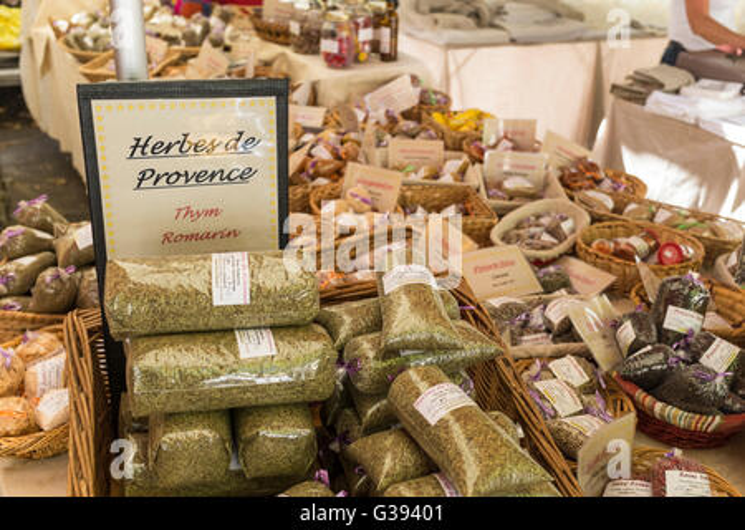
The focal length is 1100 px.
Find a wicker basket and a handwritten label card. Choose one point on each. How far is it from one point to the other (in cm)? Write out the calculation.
Wicker basket: pixel (88, 406), depth ≈ 136.8 cm
Handwritten label card: pixel (500, 274), depth ≈ 191.0 cm
Gap in the image plane ≈ 60.0 cm
Depth gap = 191.0 - 136.8 = 54.2 cm
Distance = √(gap in the image plane² + depth gap²) = √(60.0² + 54.2²) = 80.9 cm
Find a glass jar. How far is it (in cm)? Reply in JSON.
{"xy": [338, 40], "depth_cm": 287.1}
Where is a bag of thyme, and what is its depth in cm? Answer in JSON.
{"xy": [207, 293], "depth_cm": 133.9}
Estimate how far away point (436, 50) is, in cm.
350.7
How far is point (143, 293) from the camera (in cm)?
133.2
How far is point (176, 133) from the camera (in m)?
1.43
